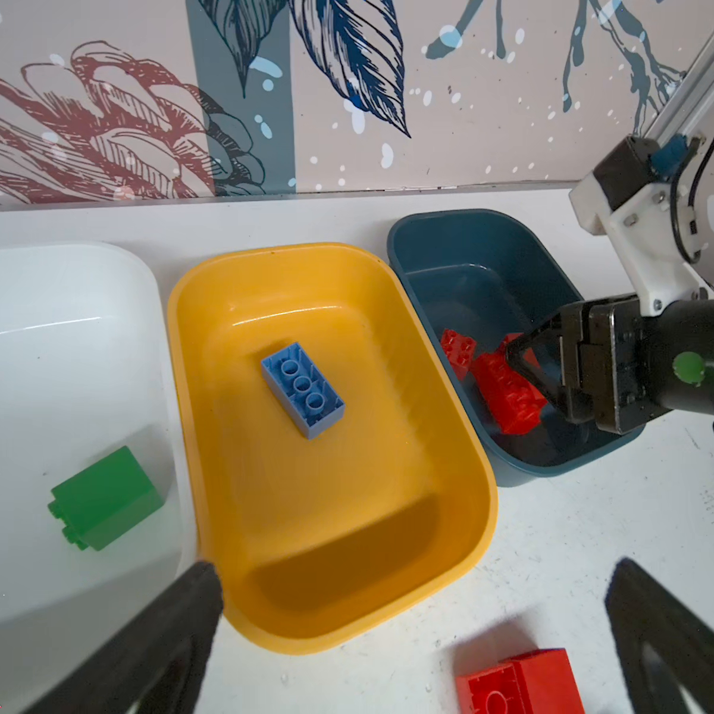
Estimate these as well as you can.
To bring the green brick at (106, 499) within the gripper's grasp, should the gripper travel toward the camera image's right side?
no
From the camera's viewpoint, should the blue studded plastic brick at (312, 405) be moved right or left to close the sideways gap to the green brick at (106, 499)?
left
